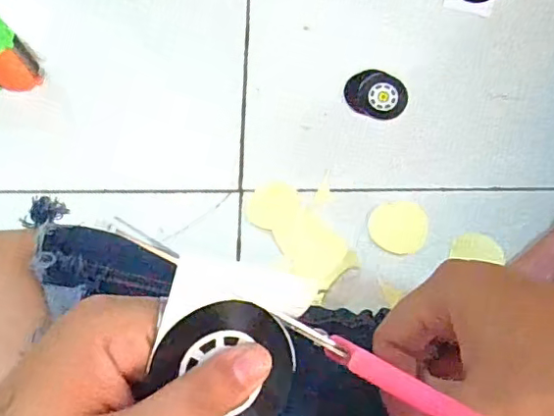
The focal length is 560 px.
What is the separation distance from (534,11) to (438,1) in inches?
3.97

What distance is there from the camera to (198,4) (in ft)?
1.965

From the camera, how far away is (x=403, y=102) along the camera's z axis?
0.535 metres

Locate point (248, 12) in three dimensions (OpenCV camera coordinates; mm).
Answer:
(-30, -205, 584)

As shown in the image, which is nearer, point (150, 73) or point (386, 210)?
point (386, 210)

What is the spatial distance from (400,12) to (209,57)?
7.95 inches

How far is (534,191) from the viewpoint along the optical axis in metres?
0.492

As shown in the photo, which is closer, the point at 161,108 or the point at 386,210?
the point at 386,210

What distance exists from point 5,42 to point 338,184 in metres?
0.337

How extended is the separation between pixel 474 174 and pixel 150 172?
30.6 centimetres

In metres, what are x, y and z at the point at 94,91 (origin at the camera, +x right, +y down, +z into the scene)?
(-0.185, -0.118, 0.575)

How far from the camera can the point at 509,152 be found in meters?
0.506

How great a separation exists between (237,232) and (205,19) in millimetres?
240

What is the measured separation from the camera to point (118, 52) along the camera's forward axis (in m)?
0.587

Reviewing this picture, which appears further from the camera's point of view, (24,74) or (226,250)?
(24,74)

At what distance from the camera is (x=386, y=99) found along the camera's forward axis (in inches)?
21.16

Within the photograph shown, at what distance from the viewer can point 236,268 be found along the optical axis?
49.7cm

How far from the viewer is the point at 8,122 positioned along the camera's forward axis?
0.568 meters

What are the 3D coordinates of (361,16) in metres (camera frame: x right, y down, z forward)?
(0.087, -0.197, 0.567)

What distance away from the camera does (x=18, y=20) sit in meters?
0.600

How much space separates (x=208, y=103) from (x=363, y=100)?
155 millimetres
